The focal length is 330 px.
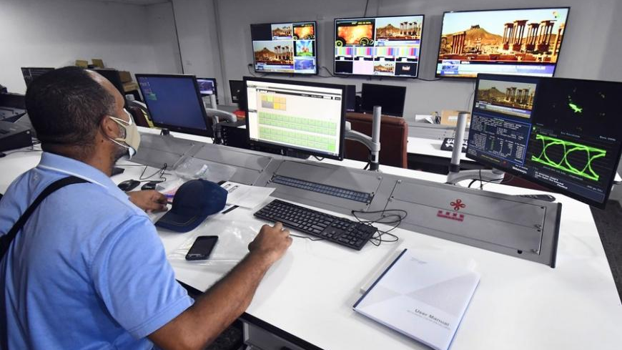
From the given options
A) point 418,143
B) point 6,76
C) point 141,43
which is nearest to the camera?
point 418,143

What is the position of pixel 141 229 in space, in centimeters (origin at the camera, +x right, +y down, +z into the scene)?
(-35, 11, 69)

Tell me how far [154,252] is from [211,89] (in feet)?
12.4

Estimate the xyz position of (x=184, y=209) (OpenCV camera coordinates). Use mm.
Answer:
(-483, 131, 1252)

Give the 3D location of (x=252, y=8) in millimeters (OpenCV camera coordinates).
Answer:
(-915, -2605, 5164)

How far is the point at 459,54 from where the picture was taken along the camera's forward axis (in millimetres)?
3785

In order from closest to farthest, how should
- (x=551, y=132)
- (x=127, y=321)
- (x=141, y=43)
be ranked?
1. (x=127, y=321)
2. (x=551, y=132)
3. (x=141, y=43)

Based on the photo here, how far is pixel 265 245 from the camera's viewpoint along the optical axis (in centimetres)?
98

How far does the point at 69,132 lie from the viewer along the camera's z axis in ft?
2.44

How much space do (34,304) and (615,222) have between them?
12.5 ft

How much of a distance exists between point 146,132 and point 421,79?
10.9ft

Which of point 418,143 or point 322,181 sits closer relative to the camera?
point 322,181

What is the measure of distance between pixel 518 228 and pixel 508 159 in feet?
0.83

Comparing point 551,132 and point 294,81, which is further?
point 294,81

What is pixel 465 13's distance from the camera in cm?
361

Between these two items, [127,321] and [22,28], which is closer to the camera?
[127,321]

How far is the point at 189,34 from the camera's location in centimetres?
597

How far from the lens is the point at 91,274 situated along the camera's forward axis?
0.64 meters

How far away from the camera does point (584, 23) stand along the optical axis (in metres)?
3.27

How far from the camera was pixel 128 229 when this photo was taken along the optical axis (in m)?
0.67

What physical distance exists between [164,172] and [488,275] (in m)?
1.59

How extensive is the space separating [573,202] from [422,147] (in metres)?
1.26

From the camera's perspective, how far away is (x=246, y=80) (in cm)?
149
